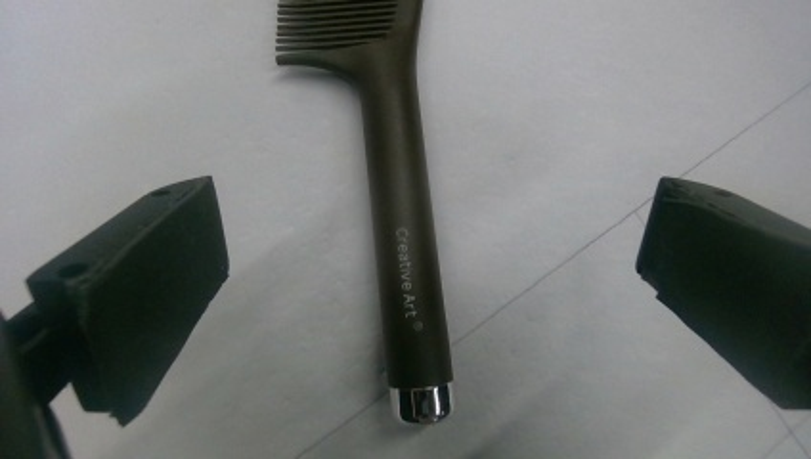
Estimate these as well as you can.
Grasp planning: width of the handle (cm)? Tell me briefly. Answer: It measures about 1.7 centimeters.
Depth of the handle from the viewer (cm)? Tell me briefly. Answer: About 11.8 centimeters from the camera.
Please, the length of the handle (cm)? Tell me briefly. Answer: Maybe 9.8 centimeters.
